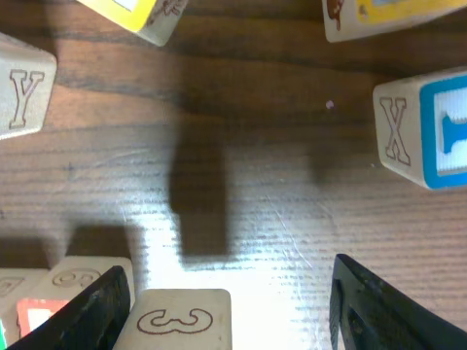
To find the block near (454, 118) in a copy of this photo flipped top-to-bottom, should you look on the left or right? right
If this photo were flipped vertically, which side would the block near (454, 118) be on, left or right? right
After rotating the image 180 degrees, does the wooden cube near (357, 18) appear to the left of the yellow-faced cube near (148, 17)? yes
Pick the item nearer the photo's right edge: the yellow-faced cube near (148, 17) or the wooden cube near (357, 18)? the wooden cube
